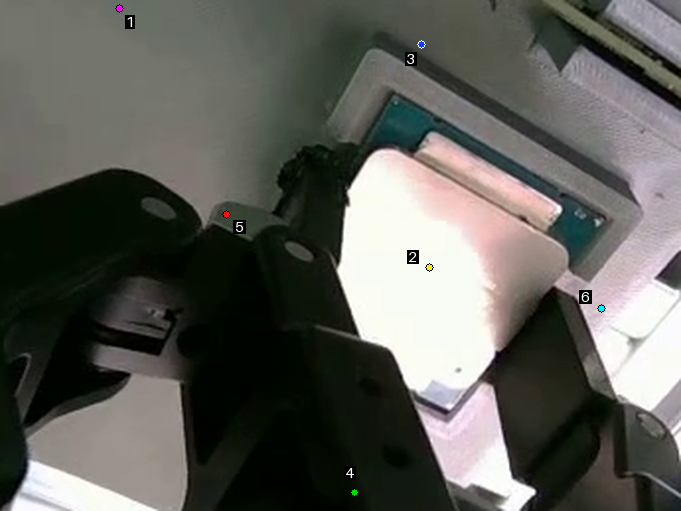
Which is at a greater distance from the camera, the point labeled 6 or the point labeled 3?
It's the point labeled 6.

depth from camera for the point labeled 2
Somewhere near 147 millimeters.

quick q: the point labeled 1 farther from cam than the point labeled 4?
yep

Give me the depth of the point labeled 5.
125 millimeters, roughly.

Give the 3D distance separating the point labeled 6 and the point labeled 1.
Just about 111 millimeters.

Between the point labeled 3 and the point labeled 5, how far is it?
Roughly 48 millimeters in a straight line.

